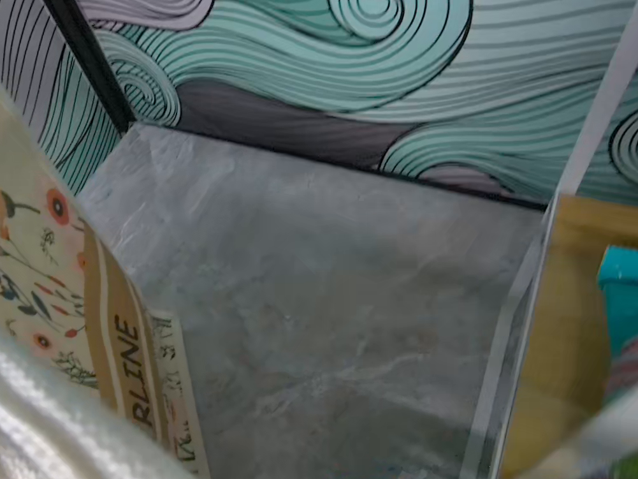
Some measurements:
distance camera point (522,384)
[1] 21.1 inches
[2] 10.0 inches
[2] 10.0 inches
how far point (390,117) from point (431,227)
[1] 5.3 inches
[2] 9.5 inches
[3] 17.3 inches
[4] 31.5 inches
[1] 5.3 inches
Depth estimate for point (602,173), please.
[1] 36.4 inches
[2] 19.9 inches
[2] 19.9 inches
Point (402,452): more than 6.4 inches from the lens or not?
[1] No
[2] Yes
[2] Yes
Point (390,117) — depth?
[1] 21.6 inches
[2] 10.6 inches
[1] 21.6 inches
